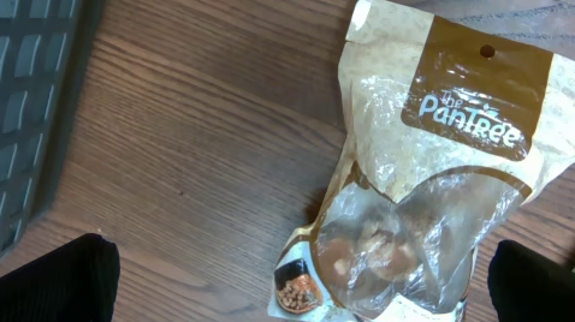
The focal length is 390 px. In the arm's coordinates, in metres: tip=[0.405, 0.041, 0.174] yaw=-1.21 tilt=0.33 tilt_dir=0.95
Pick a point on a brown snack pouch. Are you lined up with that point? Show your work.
Brown snack pouch: pixel (455, 179)
Spot straight below the gripper: (345, 130)
Offset right in the picture ≈ 0.066 m
Offset up in the picture ≈ -0.023 m
Picture right, in the arm's axes = (cos(yaw), sin(yaw)) = (cos(-1.21), sin(-1.21)) = (0.353, -0.936)
Picture up, in the arm's axes = (-sin(yaw), cos(yaw)) = (0.936, 0.353)
Move = offset right × picture right + offset up × picture up = 0.066 × (0.353, -0.936) + (-0.023) × (0.936, 0.353) = (0.002, -0.070) m
New position = tip + move = (0.405, 0.041) + (0.002, -0.070) = (0.407, -0.029) m
Length of the move = √(0.002² + (-0.070)²) = 0.070 m
Lined up (within 0.02 m)? 0.070 ≥ 0.02, so no
